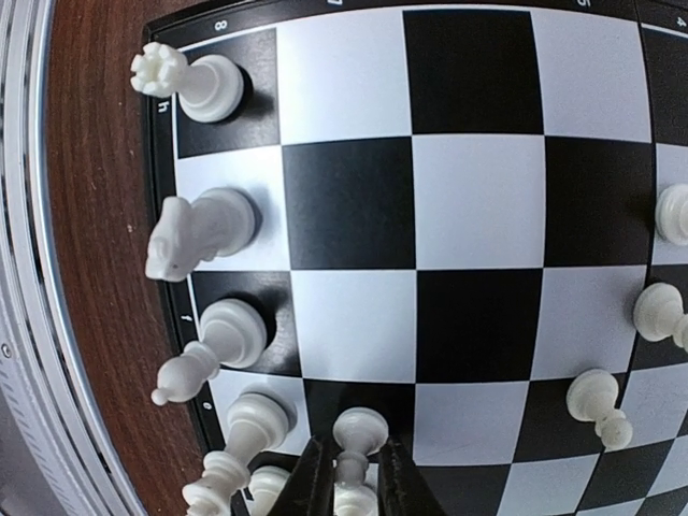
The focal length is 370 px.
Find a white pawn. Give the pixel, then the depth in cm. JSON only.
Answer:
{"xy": [358, 428], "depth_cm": 9.1}

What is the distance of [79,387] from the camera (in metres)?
0.149

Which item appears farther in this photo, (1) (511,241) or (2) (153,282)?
(2) (153,282)

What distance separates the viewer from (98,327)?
136 mm

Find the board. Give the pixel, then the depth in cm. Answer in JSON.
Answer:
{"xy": [474, 204], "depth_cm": 8.0}

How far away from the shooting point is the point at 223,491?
71 millimetres

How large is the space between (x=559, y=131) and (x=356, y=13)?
56 mm

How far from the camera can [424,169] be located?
0.081 metres

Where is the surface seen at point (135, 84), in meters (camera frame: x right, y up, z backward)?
(-0.044, 0.035, -0.060)

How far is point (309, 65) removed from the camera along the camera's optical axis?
8.0cm

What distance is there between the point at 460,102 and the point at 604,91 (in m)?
0.038

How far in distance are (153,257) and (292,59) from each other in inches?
2.23

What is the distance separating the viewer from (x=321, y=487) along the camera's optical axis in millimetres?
69

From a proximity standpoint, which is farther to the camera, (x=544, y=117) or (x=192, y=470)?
(x=192, y=470)

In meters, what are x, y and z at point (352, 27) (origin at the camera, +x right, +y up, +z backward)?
(0.001, 0.055, -0.076)

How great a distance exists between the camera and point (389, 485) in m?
0.068

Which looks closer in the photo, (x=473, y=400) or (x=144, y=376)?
(x=473, y=400)

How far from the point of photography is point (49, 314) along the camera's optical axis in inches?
5.69

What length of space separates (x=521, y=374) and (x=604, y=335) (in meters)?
0.026
